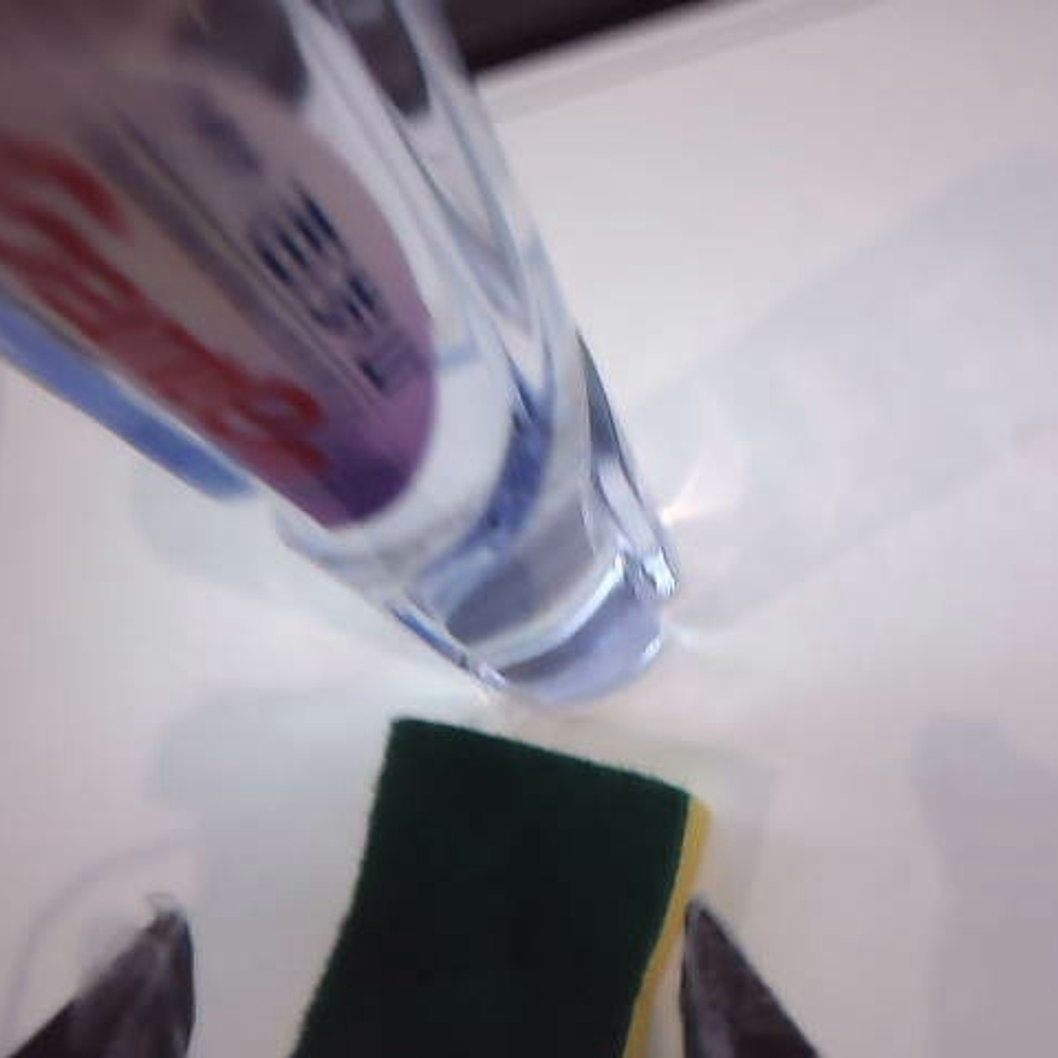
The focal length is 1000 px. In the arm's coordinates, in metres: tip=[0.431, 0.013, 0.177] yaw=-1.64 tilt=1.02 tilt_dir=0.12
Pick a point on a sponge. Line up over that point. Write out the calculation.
Sponge: at (514, 915)
Where the gripper would land: (665, 964)
Offset right in the image ≈ -0.031 m
Offset up in the image ≈ 0.009 m
Image right, in the arm's axes = (cos(yaw), sin(yaw)) = (cos(-1.64), sin(-1.64)) = (-0.069, -0.998)
Image up, in the arm's axes = (-sin(yaw), cos(yaw)) = (0.998, -0.069)
Move = offset right · image right + offset up · image up = -0.031 · (-0.069, -0.998) + 0.009 · (0.998, -0.069) = (0.011, 0.030) m
New position = tip + move = (0.431, 0.013) + (0.011, 0.030) = (0.442, 0.043) m
Distance to move = √(0.011² + 0.030²) = 0.032 m
Lined up before the move (within 0.02 m)? 0.032 ≥ 0.02, so no
